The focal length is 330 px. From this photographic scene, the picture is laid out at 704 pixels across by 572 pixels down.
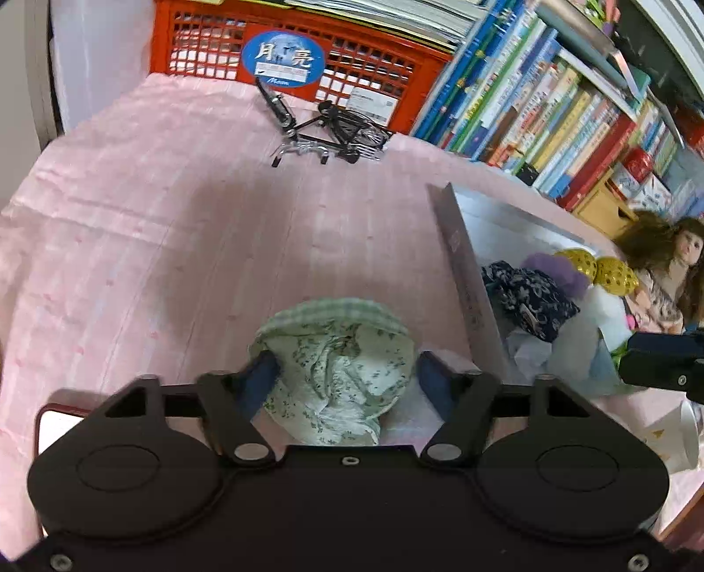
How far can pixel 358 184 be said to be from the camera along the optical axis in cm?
31.3

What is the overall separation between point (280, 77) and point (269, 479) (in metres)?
0.43

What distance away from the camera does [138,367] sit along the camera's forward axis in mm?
151

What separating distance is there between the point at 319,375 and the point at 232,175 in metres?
0.20

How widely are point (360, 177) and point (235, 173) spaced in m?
0.12

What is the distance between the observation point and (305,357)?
0.472ft

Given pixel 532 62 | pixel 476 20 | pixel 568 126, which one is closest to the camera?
pixel 476 20

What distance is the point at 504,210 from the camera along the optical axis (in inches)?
13.36

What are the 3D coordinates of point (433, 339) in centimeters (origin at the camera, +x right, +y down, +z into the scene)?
(6.0, 4.5, 23.1)

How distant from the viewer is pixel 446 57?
1.010 ft

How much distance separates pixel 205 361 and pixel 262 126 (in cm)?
25.8

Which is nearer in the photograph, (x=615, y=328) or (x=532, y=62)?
(x=615, y=328)

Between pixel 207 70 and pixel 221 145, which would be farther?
pixel 207 70

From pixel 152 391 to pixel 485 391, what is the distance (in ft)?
0.31

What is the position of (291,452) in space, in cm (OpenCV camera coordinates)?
(-1.2, 3.6, 6.1)

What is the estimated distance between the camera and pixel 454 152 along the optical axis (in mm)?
474

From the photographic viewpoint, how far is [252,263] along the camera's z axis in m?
0.22

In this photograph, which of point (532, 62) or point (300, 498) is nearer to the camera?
point (300, 498)

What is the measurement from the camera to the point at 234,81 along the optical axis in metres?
0.35

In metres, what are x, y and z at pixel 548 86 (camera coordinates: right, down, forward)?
(0.299, -0.288, 0.367)

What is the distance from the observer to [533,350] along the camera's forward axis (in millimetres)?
224

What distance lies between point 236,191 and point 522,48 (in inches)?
16.24

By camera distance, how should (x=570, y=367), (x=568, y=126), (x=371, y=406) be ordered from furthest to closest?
1. (x=568, y=126)
2. (x=570, y=367)
3. (x=371, y=406)
